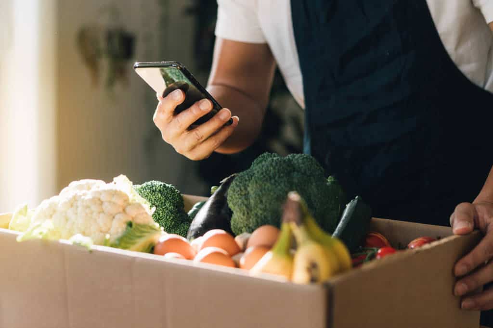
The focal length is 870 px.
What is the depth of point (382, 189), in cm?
138.8
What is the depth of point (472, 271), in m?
1.017
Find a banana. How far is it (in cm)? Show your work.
Pixel: (308, 247)
Endpoints: (288, 195), (320, 282)
Span in pixels = √((320 - 288)² + (282 - 195)²) = 93 px
Actual span ≈ 8.9 cm
Distance from the camera = focal length × actual span / span in pixels = 870 × 8.9 / 93 = 83.3 cm
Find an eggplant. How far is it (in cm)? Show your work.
Pixel: (213, 212)
Endpoints: (190, 240), (236, 174)
Span in pixels = √((236 - 190)² + (240 - 174)²) = 80 px
Actual span ≈ 10.6 cm
Distance from the camera = focal length × actual span / span in pixels = 870 × 10.6 / 80 = 115.3 cm
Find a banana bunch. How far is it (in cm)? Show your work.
Pixel: (308, 248)
Endpoints: (281, 227), (333, 275)
Span in pixels = √((333 - 281)² + (275 - 227)²) = 71 px
Actual span ≈ 6.8 cm
Distance from the camera = focal length × actual span / span in pixels = 870 × 6.8 / 71 = 83.3 cm
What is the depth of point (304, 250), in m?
0.829
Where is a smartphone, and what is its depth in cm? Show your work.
Pixel: (175, 81)
Endpoints: (136, 62), (232, 122)
Span in pixels = √((232 - 136)² + (122 - 62)²) = 113 px
Actual span ≈ 15.3 cm
Distance from the camera = focal length × actual span / span in pixels = 870 × 15.3 / 113 = 117.8 cm
